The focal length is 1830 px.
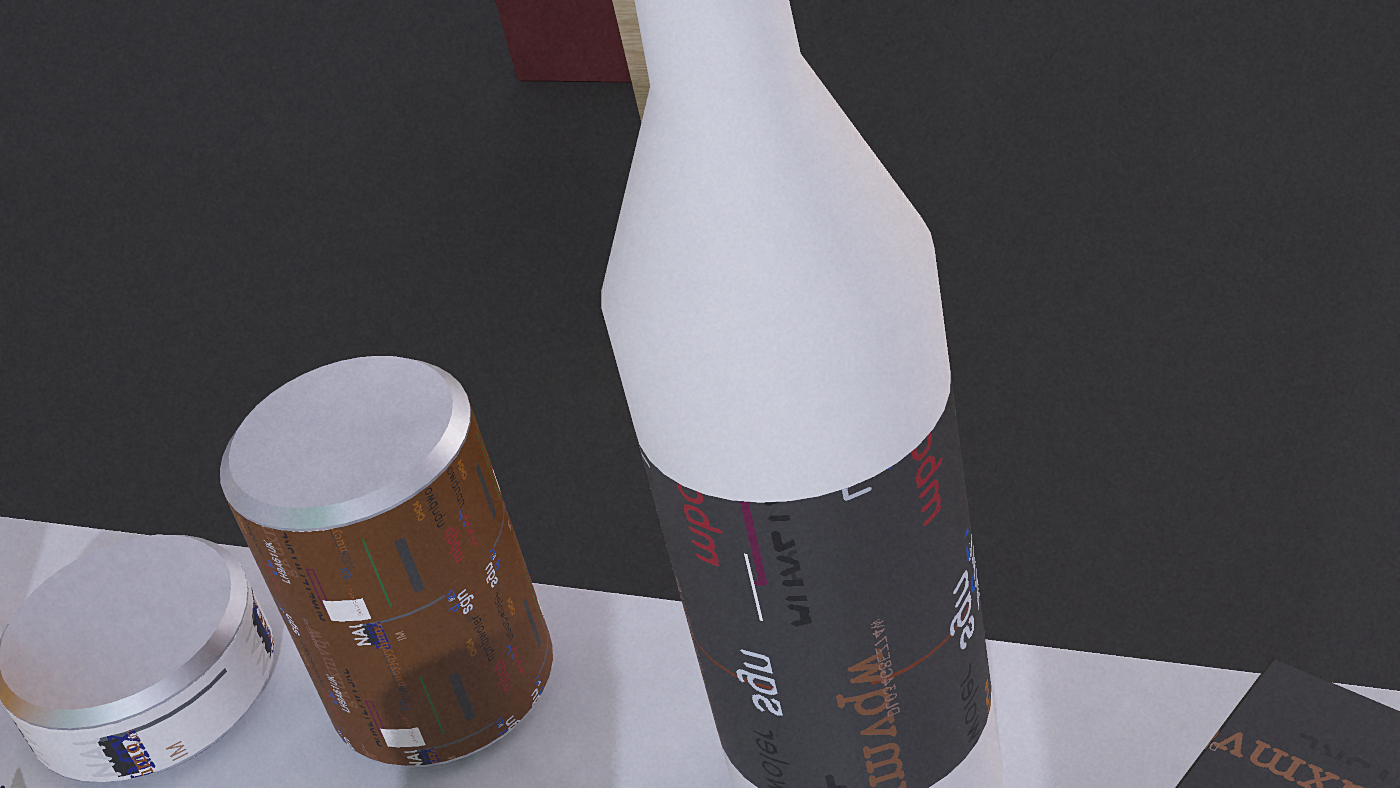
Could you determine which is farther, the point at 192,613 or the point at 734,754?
the point at 192,613

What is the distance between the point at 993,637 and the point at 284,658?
1.089 meters

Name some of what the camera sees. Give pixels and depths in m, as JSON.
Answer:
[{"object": "can", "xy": [135, 658], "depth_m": 0.577}]

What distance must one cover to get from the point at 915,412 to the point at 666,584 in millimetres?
1356

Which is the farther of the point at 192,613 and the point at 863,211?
the point at 192,613

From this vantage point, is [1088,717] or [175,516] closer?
[1088,717]

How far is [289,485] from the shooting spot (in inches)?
20.00

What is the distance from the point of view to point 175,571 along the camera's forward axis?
1.987 feet

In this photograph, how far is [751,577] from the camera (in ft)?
1.392

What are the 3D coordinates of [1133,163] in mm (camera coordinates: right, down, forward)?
(508, -270, 2145)

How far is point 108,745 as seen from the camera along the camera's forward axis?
22.38 inches

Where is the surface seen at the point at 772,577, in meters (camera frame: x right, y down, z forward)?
(0.017, 0.042, 0.422)

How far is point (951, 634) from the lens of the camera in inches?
17.82

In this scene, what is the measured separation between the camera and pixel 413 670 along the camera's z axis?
1.754 feet

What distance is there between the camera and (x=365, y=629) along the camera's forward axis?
523mm

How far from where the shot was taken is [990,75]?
235.8 centimetres

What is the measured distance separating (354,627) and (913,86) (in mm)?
1944

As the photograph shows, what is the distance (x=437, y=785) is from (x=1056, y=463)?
1291 millimetres
